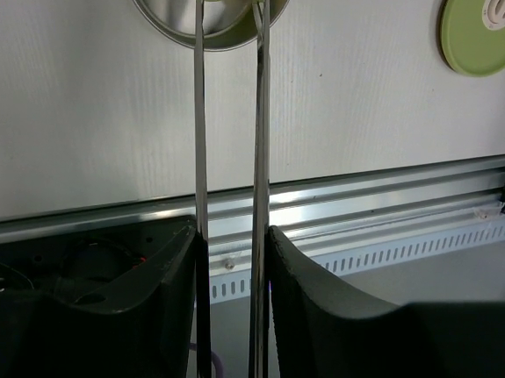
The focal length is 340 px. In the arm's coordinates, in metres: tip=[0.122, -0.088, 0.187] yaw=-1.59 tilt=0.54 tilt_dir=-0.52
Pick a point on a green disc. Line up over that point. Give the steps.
Green disc: at (472, 39)
Spot straight below the gripper: (177, 134)
Gap right in the image ~ 0.299 m
Gap up in the image ~ 0.079 m
Image right, in the arm's axes = (cos(yaw), sin(yaw)) = (cos(-1.59), sin(-1.59)) = (-0.019, -1.000)
Image up, in the arm's axes = (-sin(yaw), cos(yaw)) = (1.000, -0.019)
Move = gap right * image right + gap up * image up = 0.299 * (-0.019, -1.000) + 0.079 * (1.000, -0.019) = (0.073, -0.301) m
New position = tip + move = (0.122, -0.088) + (0.073, -0.301) = (0.195, -0.389) m
Length of the move = sqrt(0.073**2 + (-0.301)**2) = 0.310 m
Lined up before the move (within 0.02 m)? 0.310 >= 0.02, so no
